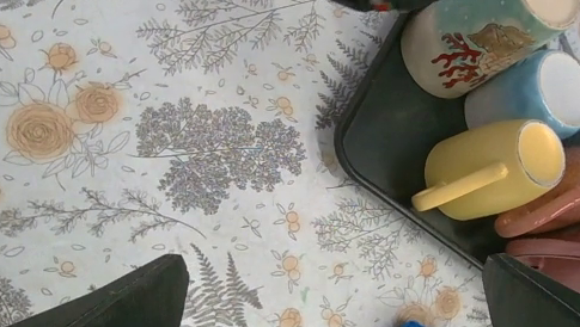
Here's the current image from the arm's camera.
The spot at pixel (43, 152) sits 36.2 cm from the camera.
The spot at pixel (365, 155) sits 45.0 cm from the camera.
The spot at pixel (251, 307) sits 38.6 cm from the camera.
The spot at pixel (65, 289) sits 34.6 cm from the camera.
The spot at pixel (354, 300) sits 41.7 cm from the camera.
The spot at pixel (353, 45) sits 47.5 cm from the camera.
